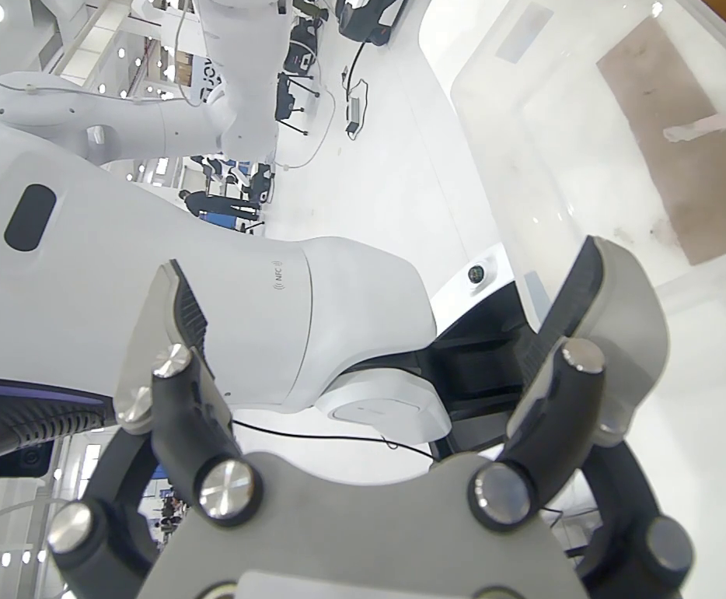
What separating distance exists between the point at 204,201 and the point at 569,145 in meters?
3.595

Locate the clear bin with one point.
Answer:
[552,171]

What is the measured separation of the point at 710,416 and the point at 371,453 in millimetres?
1773

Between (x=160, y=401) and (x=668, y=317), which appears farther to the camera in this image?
(x=668, y=317)

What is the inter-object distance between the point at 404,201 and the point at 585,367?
6.344ft

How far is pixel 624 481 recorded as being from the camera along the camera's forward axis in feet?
0.240

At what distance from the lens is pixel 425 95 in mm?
1796

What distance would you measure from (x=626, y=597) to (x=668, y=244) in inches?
12.49

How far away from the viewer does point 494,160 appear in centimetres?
37.9

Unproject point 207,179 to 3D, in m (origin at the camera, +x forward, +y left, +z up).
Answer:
(3.826, 1.619, 1.272)

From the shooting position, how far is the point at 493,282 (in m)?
0.917

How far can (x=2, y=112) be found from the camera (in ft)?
1.129

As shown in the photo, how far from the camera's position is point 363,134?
2.398 meters

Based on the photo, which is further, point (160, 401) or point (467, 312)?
point (467, 312)

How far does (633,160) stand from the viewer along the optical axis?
307 millimetres

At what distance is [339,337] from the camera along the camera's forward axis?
0.453 metres

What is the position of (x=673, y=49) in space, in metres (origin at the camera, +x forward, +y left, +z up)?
(0.271, -0.261, 0.205)

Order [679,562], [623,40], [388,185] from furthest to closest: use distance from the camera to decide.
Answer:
[388,185]
[623,40]
[679,562]
